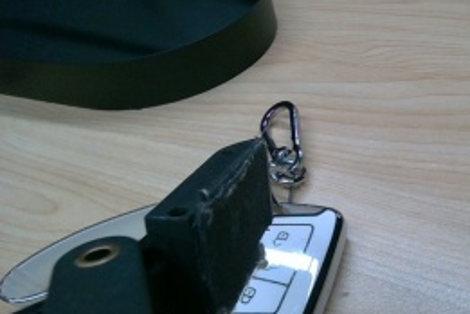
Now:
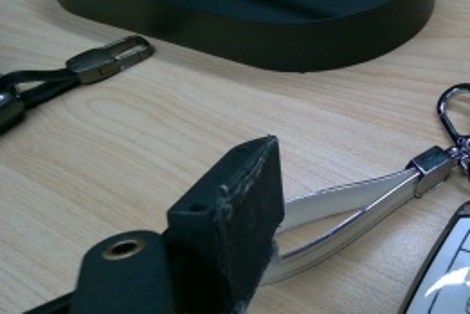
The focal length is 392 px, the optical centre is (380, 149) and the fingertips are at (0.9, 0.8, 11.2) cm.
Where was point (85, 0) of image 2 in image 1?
out of view
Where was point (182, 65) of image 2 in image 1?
[10, 115]
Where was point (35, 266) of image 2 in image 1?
out of view
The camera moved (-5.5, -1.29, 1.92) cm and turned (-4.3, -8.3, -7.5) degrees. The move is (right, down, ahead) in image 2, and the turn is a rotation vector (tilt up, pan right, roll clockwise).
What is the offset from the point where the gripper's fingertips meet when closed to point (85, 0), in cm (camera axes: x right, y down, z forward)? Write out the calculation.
In image 1: out of view, so can't triangulate
Estimated depth ~ 24.1 cm
Right of the camera ~ -18.3 cm
Down from the camera ~ -9.2 cm
From the fingertips = (right, down, depth) - fingertips = (-18.3, -9.2, 24.1) - (0.9, 0.8, 11.2) = (-19.2, -10.0, 12.9) cm
If I closed now, would that point be between the fingertips? no
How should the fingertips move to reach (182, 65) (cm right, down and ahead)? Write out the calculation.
In image 1: (10, 115)
Lens distortion: small
Corrected for the turn = (10, 115) rotated by (4.3, 8.3, 7.5) degrees = (109, 51)
Shift in x = 109 - 182 = -73 px
Pixels from centre = 109 - 380 = -271 px
Depth = (focal length * move right - pixels from centre * move ahead) / shift = (392 * (-5.5) - (-271) * 1.92) / (-73) = (-2156 - (-520.32)) / (-73) = -1635.68 / (-73) = 22.4 cm
Right of the camera = (x - centre x) * depth / focal length = (182 - 380) * 22.4 / 392 = -11.3 cm
Down from the camera = (y - centre y) * depth / focal length = (65 - 149) * 22.4 / 392 = -4.8 cm
From the fingertips = (right, down, depth) - fingertips = (-11.3, -4.8, 22.4) - (0.9, 0.8, 11.2) = (-12.2, -5.6, 11.2) cm
If I closed now, would that point be between the fingertips? no
